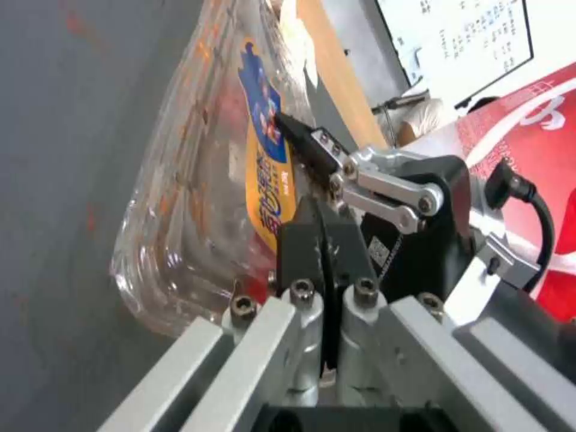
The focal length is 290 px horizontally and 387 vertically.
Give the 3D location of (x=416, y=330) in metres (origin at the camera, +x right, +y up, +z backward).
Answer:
(0.033, -0.022, -0.075)

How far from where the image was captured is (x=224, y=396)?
62 mm

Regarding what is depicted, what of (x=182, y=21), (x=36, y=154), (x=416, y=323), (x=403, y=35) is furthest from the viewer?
(x=403, y=35)

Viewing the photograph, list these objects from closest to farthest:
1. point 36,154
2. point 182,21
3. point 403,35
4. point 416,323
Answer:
point 416,323 < point 36,154 < point 182,21 < point 403,35

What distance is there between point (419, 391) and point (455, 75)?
10.413ft

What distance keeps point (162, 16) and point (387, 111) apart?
2099 mm

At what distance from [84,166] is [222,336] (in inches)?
3.14

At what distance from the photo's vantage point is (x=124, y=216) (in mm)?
122

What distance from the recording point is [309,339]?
0.094 meters

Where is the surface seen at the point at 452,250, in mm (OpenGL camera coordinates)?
(71, -10, -125)

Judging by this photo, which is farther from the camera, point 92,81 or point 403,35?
point 403,35

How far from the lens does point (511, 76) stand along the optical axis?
8.374ft

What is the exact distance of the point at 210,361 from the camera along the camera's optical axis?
0.253ft

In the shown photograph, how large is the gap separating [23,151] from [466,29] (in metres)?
3.046

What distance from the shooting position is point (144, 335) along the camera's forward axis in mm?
117

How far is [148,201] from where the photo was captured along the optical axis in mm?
132

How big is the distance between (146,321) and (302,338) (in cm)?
6.9

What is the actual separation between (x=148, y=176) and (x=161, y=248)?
27 millimetres

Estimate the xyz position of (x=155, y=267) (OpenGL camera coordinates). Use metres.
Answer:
(-0.058, -0.016, -0.127)

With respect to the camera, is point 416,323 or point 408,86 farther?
point 408,86

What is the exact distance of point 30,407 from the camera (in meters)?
0.084

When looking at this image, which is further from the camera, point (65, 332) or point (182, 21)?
point (182, 21)

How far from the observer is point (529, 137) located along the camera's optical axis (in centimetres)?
23.2
